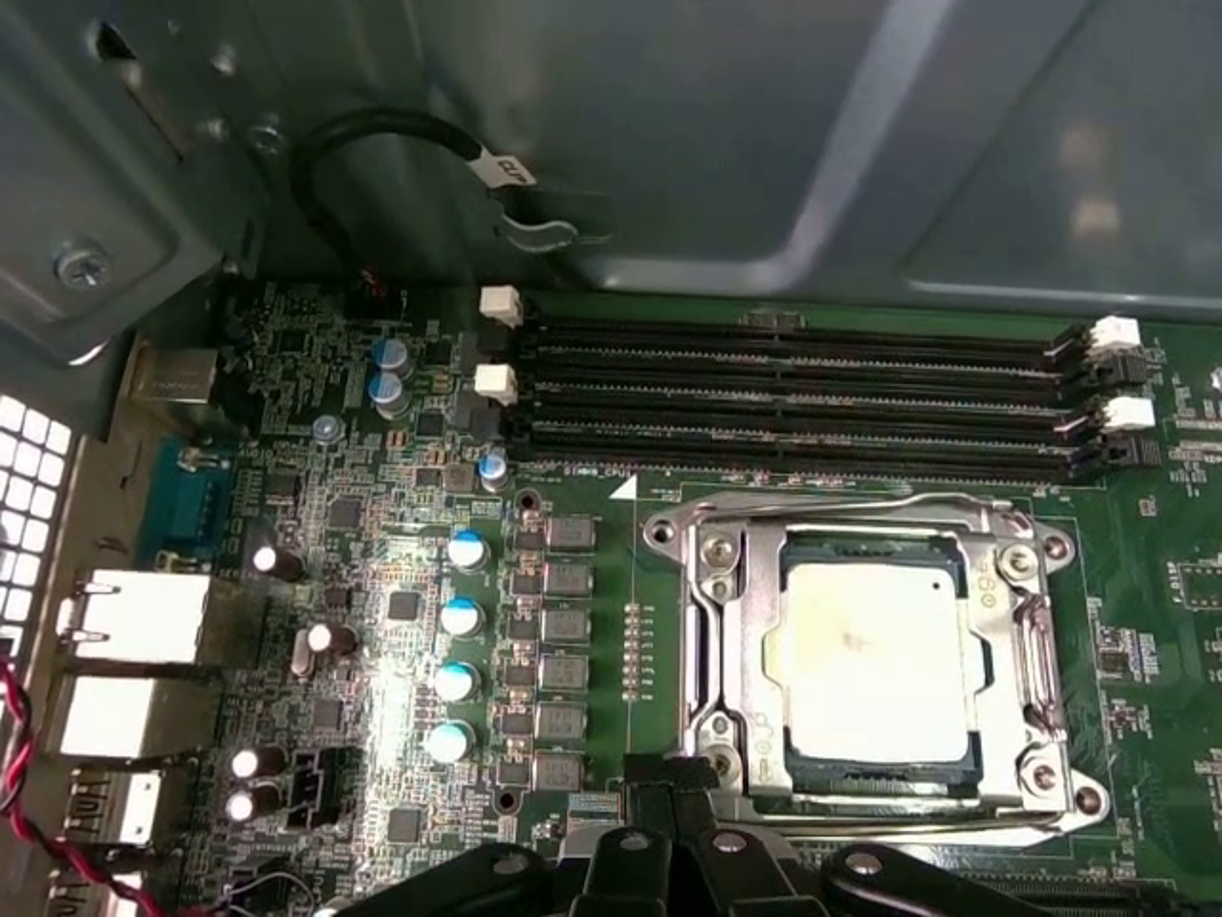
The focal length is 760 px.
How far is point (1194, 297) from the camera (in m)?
0.19
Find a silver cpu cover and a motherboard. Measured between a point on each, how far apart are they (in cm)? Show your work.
Silver cpu cover: at (871, 686), depth ~ 16.2 cm
Motherboard: at (482, 581), depth ~ 17.4 cm
Difference in the image plane ~ 8.8 cm
Depth difference = 17.4 - 16.2 = 1.2 cm
Straight-line distance = sqrt(difference in the image plane**2 + depth difference**2) = sqrt(8.8**2 + 1.2**2) = 8.9 cm
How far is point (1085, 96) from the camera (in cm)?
13.0
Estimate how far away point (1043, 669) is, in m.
0.17
